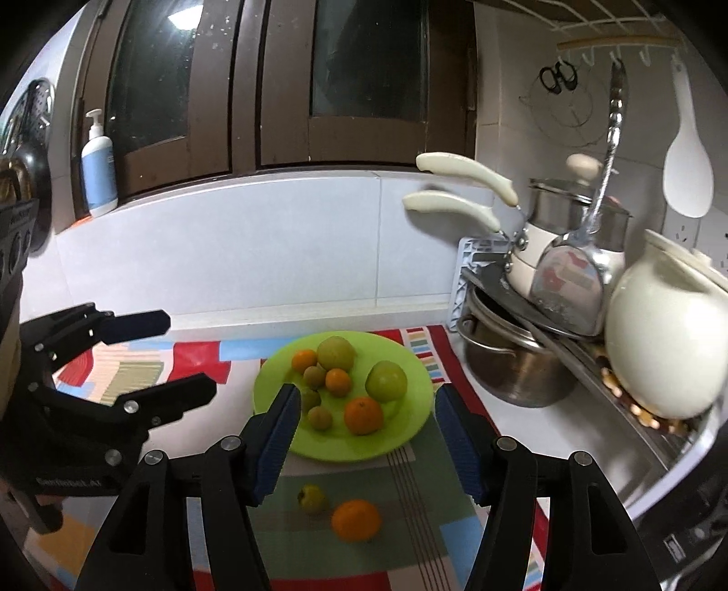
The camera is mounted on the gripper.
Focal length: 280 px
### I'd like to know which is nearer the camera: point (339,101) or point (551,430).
I'd say point (551,430).

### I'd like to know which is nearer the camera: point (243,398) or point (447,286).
I'd say point (243,398).

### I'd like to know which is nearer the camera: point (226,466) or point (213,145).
I'd say point (226,466).

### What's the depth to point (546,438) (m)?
0.271 m, roughly.

